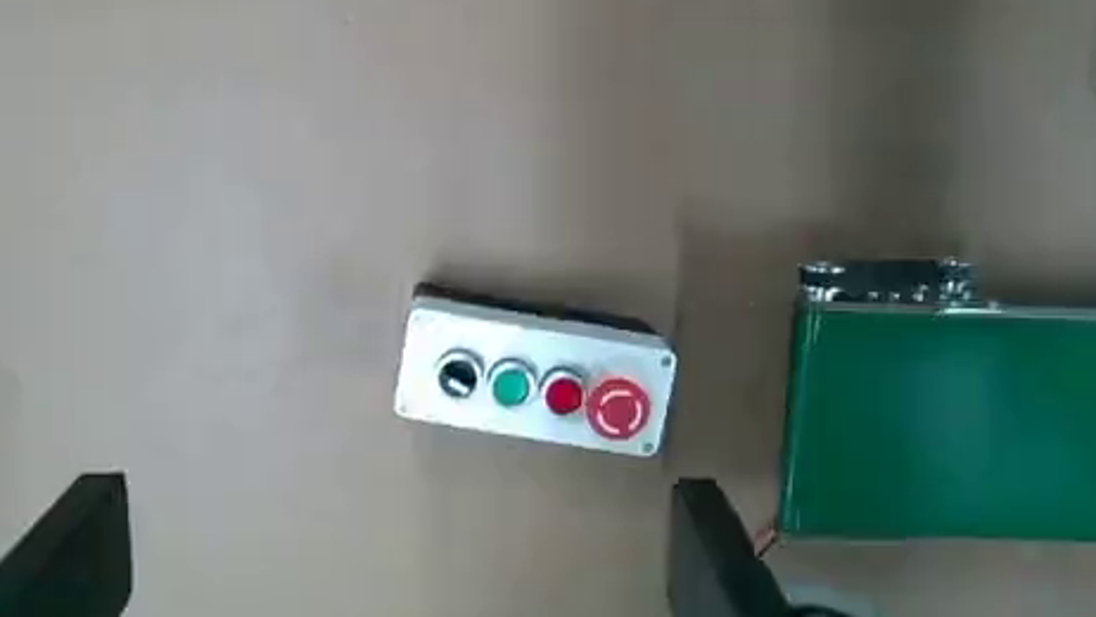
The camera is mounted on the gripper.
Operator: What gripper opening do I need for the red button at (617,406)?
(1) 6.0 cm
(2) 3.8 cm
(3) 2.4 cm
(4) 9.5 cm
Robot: 2
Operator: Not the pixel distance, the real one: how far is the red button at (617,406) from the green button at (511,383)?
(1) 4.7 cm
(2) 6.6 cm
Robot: 2
